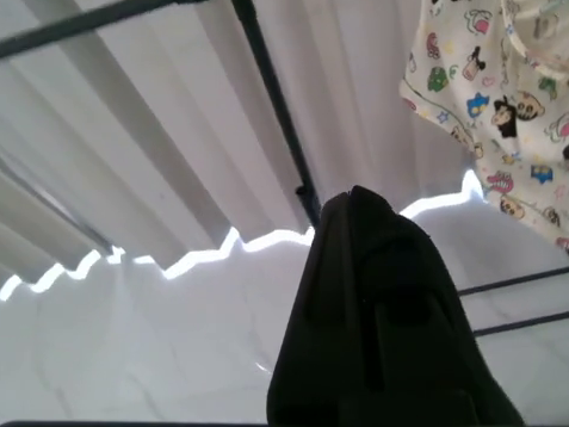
Input: Check if pixel (494, 26) is closer to camera than pixel (486, 121). Write 1 for yes and 0 for no.
Output: 1
Input: How far does the camera sit from pixel (421, 181)?
Output: Roughly 1357 mm.
Input: Tell me the distance from the camera to pixel (141, 141).
Output: It's roughly 1140 mm from the lens.
